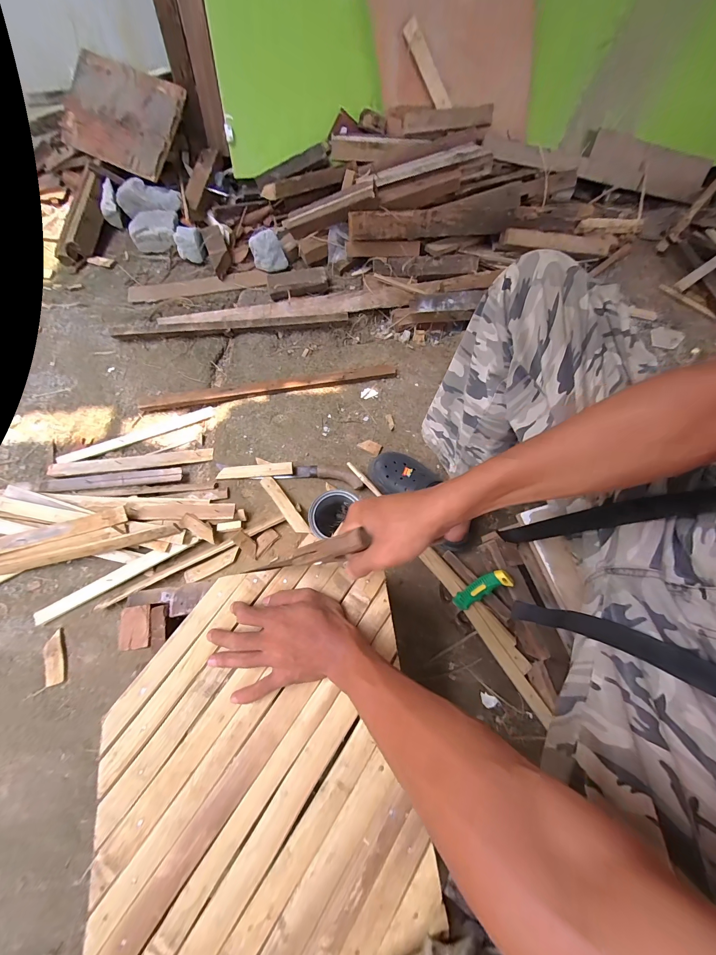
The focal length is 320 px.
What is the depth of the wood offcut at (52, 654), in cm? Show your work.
Edges: (55, 631), (59, 685)
True span ≈ 10.7 cm
Apparent span = sqrt((59 - 55)^2 + (685 - 631)^2) = 54 px
Distance = focal length * true span / apparent span = 320 * 10.7 / 54 = 63.4 cm
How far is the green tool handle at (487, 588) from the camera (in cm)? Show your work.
Edges: (454, 604), (509, 576)
True span ≈ 12.2 cm
Apparent span = sqrt((509 - 454)^2 + (604 - 576)^2) = 62 px
Distance = focal length * true span / apparent span = 320 * 12.2 / 62 = 63.0 cm
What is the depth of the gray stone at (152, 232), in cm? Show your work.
Edges: (127, 229), (175, 229)
True span ≈ 14.8 cm
Apparent span = 175 - 127 = 48 px
Distance = focal length * true span / apparent span = 320 * 14.8 / 48 = 98.7 cm
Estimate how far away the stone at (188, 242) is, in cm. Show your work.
Edges: (184, 226), (194, 264)
True span ≈ 12.2 cm
Apparent span = sqrt((194 - 184)^2 + (264 - 226)^2) = 39 px
Distance = focal length * true span / apparent span = 320 * 12.2 / 39 = 100.1 cm
